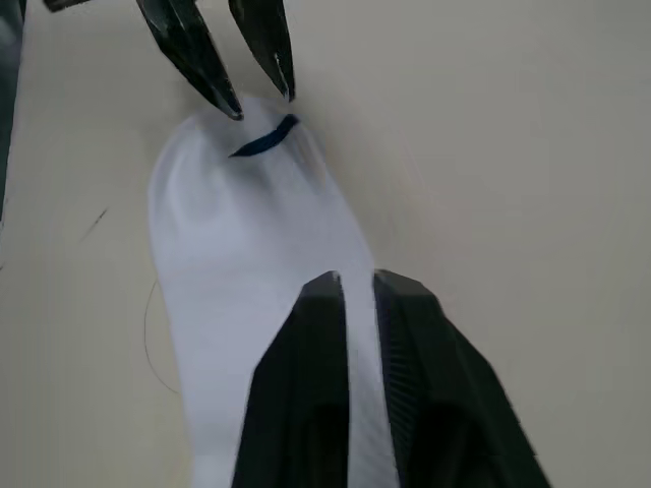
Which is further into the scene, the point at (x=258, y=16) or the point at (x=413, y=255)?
the point at (x=413, y=255)

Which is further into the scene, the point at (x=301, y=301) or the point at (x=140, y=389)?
the point at (x=140, y=389)

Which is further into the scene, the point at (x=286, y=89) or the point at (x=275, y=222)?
the point at (x=275, y=222)

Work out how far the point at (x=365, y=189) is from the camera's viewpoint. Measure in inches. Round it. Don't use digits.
seven inches

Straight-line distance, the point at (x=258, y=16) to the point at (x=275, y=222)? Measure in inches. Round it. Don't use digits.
three inches

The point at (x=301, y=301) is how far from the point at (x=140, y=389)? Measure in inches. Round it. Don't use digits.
four inches

